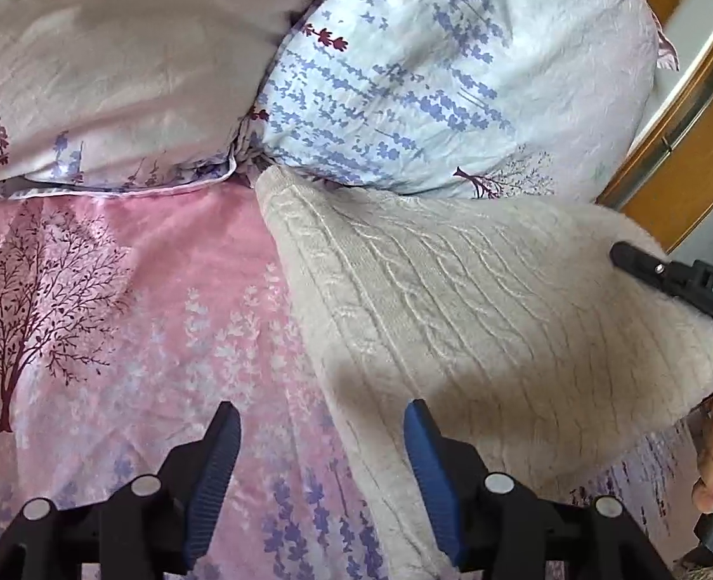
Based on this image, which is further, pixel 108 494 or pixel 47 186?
pixel 47 186

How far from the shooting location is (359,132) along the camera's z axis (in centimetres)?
23.2

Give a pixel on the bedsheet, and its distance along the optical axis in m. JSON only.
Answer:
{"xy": [71, 346], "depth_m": 0.135}

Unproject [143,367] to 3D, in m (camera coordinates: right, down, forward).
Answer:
(-0.091, 0.033, 0.148)

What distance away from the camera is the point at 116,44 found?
128mm

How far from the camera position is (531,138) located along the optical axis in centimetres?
26.3

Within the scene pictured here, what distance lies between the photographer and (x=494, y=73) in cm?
22.5

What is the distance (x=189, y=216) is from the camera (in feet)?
0.710

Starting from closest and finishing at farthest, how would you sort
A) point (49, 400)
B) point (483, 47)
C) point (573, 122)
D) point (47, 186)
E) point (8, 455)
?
point (8, 455) → point (49, 400) → point (47, 186) → point (483, 47) → point (573, 122)

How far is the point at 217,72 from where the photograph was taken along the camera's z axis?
0.584 ft

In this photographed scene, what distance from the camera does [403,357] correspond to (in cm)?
15.5

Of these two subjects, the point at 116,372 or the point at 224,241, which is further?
the point at 224,241

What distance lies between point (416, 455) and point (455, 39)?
23.5cm

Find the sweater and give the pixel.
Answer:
[453,314]

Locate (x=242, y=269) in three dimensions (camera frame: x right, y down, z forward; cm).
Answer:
(-6.3, -1.2, 20.8)

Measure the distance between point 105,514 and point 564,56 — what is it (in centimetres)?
34.9

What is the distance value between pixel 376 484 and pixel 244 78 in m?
0.217

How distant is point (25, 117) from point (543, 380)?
27.5 centimetres

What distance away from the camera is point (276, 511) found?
0.137 m
